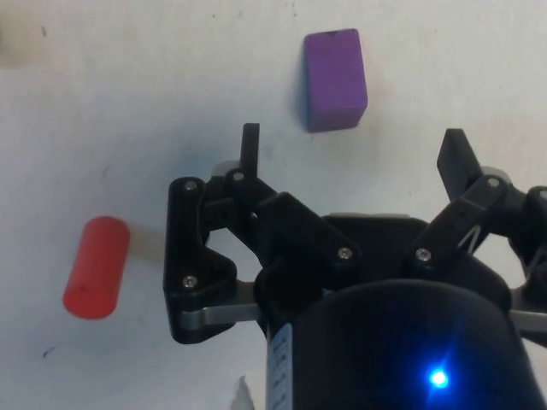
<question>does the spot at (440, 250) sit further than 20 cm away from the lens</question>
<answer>No.</answer>
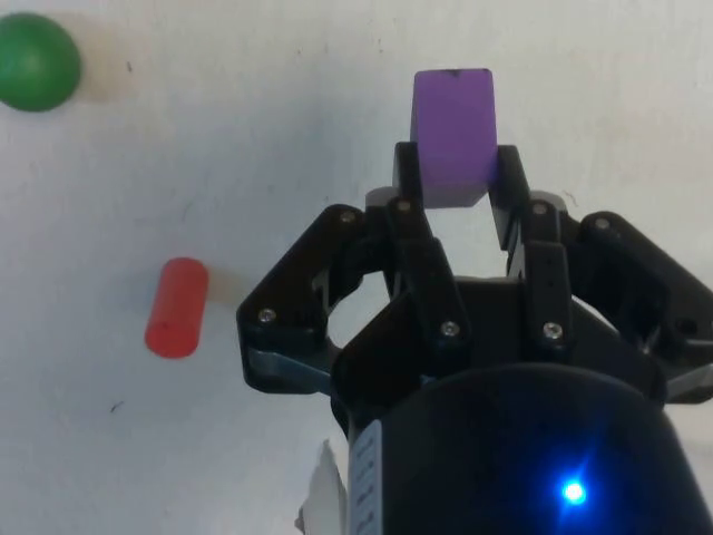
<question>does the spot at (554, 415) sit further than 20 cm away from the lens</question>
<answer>No.</answer>
